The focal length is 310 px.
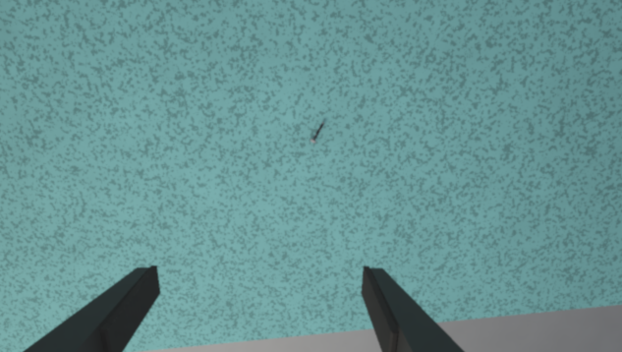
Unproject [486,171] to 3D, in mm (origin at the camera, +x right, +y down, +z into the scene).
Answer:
(167, -3, 310)

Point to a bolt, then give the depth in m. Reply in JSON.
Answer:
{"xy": [317, 133], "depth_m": 0.285}

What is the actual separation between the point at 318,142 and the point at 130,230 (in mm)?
212

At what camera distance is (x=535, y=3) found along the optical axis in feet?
0.891

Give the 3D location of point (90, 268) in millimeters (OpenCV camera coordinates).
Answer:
(-236, 100, 311)

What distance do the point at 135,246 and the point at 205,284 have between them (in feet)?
0.276

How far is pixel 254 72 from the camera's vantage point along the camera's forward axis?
0.270m

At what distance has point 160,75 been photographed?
26.4cm

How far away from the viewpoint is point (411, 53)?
27.5cm

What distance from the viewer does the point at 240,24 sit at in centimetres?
25.8

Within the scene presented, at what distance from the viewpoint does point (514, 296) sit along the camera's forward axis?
0.353 meters

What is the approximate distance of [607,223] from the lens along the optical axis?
33.4 centimetres

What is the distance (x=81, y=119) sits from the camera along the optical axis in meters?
0.269
